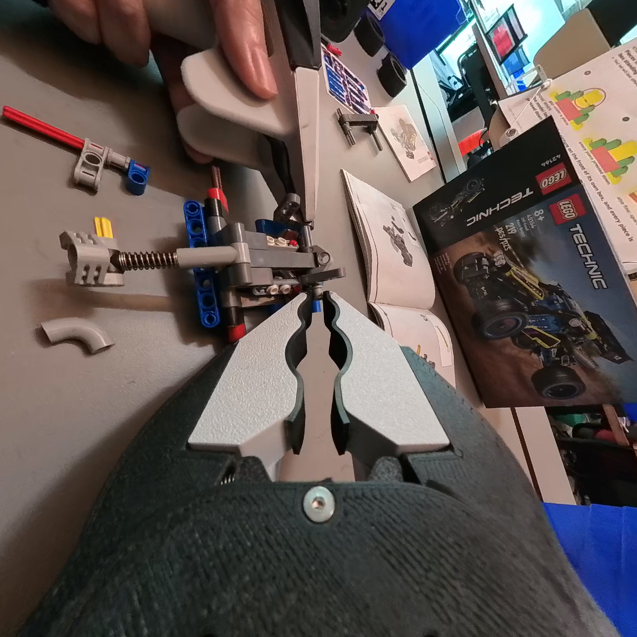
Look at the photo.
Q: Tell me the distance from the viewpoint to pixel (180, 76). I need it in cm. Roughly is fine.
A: 14 centimetres.
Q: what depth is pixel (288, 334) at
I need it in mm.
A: 99 millimetres.
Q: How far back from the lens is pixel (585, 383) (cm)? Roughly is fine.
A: 24 centimetres.
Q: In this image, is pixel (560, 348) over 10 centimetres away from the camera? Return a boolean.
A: True
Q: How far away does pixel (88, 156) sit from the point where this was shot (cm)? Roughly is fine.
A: 12 centimetres.
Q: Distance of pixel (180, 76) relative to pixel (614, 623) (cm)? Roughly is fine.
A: 42 centimetres.
